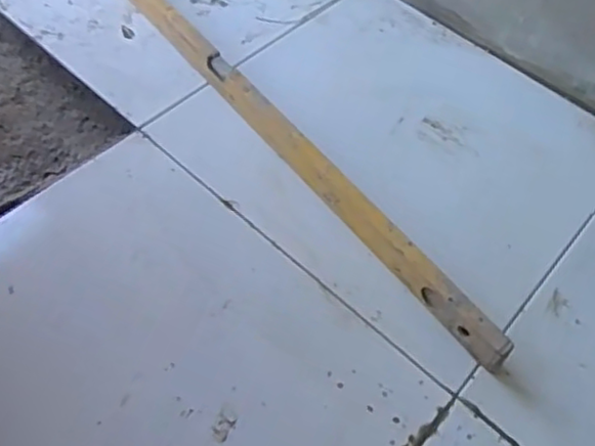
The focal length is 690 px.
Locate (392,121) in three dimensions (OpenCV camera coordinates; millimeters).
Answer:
(132, -145, 944)

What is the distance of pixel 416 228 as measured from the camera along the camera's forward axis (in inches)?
33.89

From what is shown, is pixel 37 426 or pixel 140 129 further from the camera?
pixel 140 129

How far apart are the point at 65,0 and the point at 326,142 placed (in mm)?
483

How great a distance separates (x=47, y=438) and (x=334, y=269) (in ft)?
1.122

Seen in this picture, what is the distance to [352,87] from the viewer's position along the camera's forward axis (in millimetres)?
972

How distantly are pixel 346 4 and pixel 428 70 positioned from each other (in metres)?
0.190

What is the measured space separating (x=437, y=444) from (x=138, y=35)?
0.684 metres

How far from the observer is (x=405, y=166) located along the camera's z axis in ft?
2.980

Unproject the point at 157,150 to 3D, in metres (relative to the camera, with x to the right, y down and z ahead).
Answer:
(-0.181, -0.096, 0.873)

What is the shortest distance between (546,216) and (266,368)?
0.409m

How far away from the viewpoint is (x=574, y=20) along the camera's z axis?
946 mm

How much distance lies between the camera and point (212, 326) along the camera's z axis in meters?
0.751

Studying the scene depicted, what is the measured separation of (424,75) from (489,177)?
19.9cm

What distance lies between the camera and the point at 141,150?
2.859ft

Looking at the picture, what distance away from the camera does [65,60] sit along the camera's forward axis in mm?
954

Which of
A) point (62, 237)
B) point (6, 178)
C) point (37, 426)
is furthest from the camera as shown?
point (6, 178)

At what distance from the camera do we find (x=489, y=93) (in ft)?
3.300

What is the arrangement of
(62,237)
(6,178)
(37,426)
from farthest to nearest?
(6,178) → (62,237) → (37,426)

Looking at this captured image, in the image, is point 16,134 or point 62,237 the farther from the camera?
point 16,134

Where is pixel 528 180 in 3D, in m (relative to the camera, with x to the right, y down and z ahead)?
(0.306, -0.060, 0.914)

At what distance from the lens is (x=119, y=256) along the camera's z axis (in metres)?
0.783

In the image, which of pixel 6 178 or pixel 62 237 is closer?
pixel 62 237
